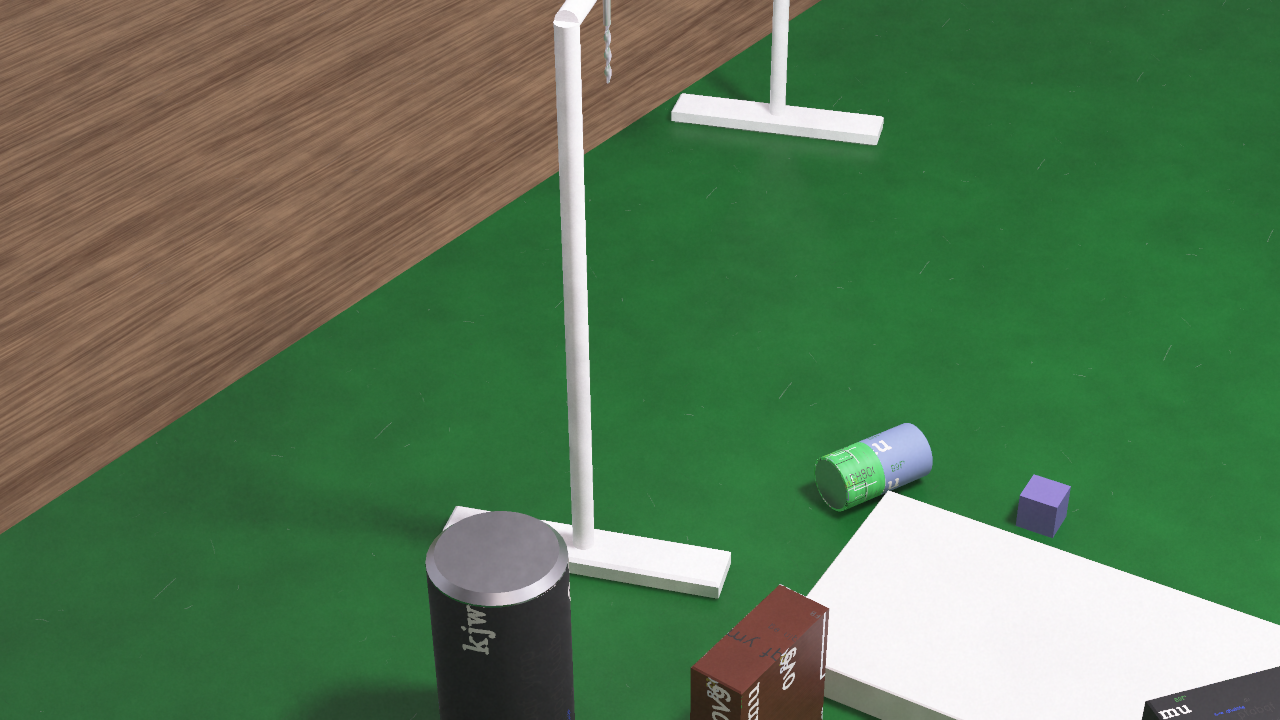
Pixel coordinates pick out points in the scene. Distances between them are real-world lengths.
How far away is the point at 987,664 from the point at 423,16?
230.5 centimetres

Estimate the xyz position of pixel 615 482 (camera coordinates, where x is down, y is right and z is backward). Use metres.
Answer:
(0.072, -0.014, -1.122)

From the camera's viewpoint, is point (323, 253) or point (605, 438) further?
point (323, 253)

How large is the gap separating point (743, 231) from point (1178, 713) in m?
0.698

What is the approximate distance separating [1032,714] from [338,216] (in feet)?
5.857

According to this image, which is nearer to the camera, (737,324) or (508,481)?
(508,481)

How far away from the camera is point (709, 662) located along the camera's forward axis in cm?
87.7

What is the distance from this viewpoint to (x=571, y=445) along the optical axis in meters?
1.015

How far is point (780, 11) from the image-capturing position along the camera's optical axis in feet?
4.657

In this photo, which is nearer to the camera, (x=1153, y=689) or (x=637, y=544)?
(x=1153, y=689)

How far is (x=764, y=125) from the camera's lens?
4.810 feet

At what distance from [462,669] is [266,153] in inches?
76.31

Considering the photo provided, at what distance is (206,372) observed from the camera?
7.490ft

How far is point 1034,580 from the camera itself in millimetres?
1016

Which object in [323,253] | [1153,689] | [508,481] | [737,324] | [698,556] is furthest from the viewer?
[323,253]

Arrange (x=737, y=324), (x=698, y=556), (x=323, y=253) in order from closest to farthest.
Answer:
1. (x=698, y=556)
2. (x=737, y=324)
3. (x=323, y=253)

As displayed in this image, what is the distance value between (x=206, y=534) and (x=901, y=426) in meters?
0.402

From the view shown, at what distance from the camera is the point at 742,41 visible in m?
3.010

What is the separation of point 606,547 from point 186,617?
22.9 cm

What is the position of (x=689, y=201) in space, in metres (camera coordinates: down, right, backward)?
(-0.115, 0.036, -1.388)

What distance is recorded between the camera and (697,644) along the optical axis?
3.312 feet

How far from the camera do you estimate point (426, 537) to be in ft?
3.551

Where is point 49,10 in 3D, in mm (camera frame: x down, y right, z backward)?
(-569, -962, -3126)
